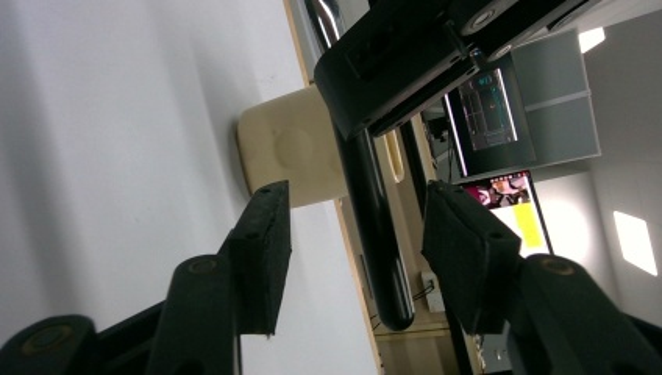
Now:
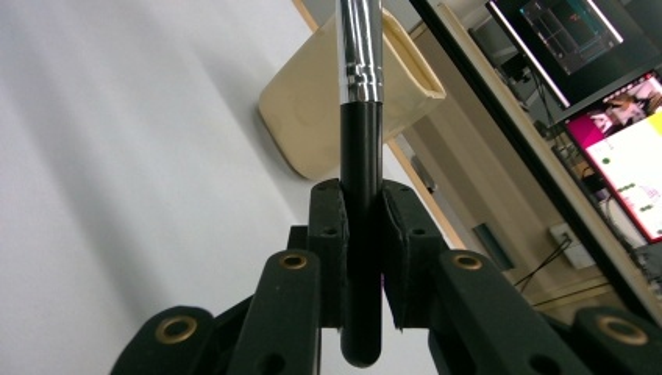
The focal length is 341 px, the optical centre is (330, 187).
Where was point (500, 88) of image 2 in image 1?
[422, 142]
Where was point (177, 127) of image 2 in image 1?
[160, 133]
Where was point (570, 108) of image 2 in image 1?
[466, 177]
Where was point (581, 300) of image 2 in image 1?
[424, 338]
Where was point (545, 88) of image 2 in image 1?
[454, 153]
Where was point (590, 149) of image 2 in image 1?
hidden
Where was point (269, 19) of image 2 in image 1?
[262, 24]
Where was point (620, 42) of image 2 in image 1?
[515, 141]
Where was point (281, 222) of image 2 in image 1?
hidden
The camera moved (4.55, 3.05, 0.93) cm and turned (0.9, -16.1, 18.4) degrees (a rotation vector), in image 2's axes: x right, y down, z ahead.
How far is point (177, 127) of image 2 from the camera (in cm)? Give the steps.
Same point in image 1: (160, 133)
Lens distortion: small
Without the rotation = (160, 133) rotated by (-0.9, 16.1, -18.4) degrees = (260, 180)
Parallax in x = 260 - 177 = 83 px
Pixels from centre = 260 - 330 = -70 px
Depth = (focal length · move right - pixels from centre · move ahead) / parallax = (341 · 4.55 - (-70) · 0.93) / 83 = (1551.55 - (-65.1)) / 83 = 1616.65 / 83 = 19.5 cm
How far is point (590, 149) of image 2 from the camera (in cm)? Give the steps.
Same point in image 1: hidden, so can't triangulate
Estimated depth ≈ 142.2 cm
